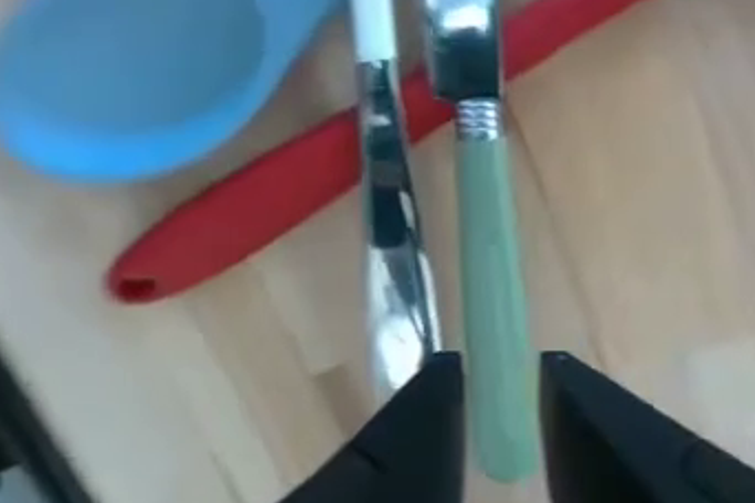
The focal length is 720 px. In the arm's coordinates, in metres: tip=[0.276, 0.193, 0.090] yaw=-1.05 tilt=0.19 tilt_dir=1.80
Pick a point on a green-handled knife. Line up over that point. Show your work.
Green-handled knife: pixel (473, 208)
Spot straight below the gripper: (547, 229)
Gap right in the picture ≈ -0.019 m
Gap up in the picture ≈ 0.010 m
Picture right, in the arm's axes = (cos(yaw), sin(yaw)) = (cos(-1.05), sin(-1.05)) = (0.498, -0.867)
Picture up, in the arm's axes = (-sin(yaw), cos(yaw)) = (0.867, 0.498)
Move = gap right × picture right + gap up × picture up = -0.019 × (0.498, -0.867) + 0.010 × (0.867, 0.498) = (-0.001, 0.021) m
Goal = tip + move = (0.276, 0.193) + (-0.001, 0.021) = (0.275, 0.214) m
Length of the move = √((-0.001)² + 0.021²) = 0.021 m
Lined up already (within 0.02 m)? 0.021 ≥ 0.02, so no
